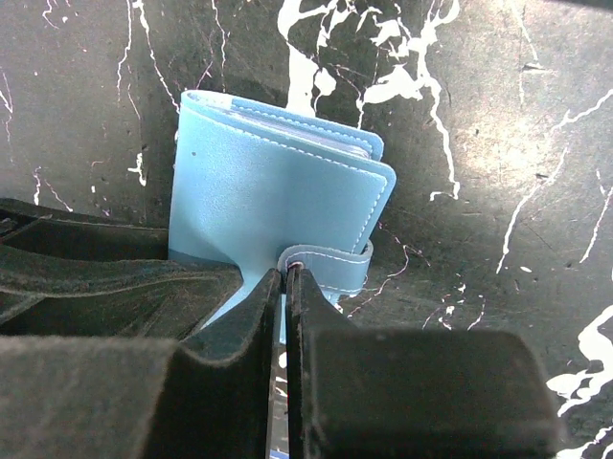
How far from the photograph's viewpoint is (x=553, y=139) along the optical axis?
12.3 cm

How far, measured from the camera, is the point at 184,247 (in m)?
0.15

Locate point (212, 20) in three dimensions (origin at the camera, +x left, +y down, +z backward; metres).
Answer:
(0.033, -0.073, -0.128)

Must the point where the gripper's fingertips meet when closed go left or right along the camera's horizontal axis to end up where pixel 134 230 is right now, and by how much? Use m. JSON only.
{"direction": "left", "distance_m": 0.060}

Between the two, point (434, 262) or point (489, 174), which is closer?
point (489, 174)

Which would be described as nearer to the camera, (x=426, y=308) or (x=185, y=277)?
(x=185, y=277)

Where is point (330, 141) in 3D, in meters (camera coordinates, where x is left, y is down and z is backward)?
(-0.008, -0.032, -0.131)

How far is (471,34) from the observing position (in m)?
0.11

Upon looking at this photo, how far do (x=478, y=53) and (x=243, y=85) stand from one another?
0.260 feet

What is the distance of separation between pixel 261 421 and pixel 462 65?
0.383 ft

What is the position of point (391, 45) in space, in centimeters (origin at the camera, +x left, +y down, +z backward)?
(-2.7, -6.0, -12.0)

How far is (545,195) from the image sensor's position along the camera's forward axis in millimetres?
133

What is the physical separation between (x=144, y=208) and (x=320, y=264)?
0.306 feet

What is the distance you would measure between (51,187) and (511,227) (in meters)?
0.21

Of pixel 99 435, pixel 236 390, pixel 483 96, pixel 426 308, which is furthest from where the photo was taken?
pixel 426 308

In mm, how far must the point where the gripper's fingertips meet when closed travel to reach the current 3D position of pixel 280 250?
12

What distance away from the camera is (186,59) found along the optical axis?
137 mm

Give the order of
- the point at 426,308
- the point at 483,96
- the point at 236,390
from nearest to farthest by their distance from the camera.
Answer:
1. the point at 236,390
2. the point at 483,96
3. the point at 426,308

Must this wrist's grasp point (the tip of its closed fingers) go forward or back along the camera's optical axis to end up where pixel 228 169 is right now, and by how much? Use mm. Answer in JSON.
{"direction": "back", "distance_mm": 20}

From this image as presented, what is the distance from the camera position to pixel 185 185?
0.453 feet

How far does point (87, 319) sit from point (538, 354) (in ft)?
0.38

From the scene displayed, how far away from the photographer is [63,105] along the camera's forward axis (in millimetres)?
159

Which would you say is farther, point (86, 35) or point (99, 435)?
point (86, 35)

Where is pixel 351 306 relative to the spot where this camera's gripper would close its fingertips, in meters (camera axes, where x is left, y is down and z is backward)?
(-0.030, 0.019, -0.032)

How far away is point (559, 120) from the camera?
12.0 centimetres

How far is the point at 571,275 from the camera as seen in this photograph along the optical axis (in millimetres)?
148

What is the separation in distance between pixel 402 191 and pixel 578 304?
3.46 inches
